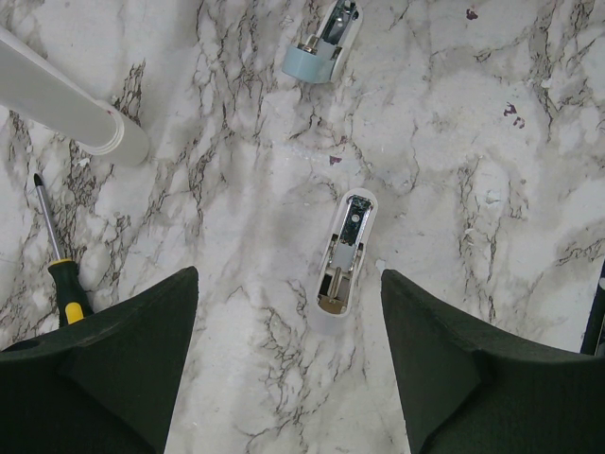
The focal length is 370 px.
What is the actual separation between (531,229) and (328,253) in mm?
152

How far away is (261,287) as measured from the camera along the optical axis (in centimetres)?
27.9

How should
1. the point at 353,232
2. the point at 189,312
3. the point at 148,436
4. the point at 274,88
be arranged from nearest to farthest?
the point at 148,436, the point at 189,312, the point at 353,232, the point at 274,88

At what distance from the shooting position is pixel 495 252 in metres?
0.271

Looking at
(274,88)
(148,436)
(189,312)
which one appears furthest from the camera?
(274,88)

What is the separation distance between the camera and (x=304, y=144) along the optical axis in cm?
28.2

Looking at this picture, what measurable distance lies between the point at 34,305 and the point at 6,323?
0.089 feet

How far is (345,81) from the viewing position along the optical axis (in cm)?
28.3

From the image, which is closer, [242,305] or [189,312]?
[189,312]

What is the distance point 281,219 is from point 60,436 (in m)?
0.220

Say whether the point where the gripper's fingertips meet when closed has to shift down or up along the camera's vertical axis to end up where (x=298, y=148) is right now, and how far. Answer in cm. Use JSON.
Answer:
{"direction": "up", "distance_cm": 8.2}

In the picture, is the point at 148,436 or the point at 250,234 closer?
the point at 148,436

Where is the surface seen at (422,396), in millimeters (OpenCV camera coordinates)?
(31, 44, 98)

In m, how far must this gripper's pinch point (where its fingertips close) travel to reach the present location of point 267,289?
0.134

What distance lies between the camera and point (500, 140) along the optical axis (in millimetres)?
275

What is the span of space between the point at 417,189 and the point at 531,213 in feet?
0.280

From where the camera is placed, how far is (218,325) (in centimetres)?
27.9

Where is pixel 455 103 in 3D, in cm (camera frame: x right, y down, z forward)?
(11.3, -9.7, 27.8)

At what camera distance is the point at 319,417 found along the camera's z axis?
10.71 inches

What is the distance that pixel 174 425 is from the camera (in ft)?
0.910

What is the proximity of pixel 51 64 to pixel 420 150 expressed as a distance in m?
0.301

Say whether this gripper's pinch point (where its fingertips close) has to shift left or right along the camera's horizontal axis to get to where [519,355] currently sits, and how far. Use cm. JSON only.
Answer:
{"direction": "right", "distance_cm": 4.5}

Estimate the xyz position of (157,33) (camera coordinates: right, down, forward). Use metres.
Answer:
(-0.118, -0.158, 0.293)

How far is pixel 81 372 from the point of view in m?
0.071

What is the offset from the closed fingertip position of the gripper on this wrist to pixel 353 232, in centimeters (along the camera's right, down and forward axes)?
(4.1, -1.8, 11.6)

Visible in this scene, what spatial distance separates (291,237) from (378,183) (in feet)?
0.253

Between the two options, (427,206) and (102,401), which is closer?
(102,401)
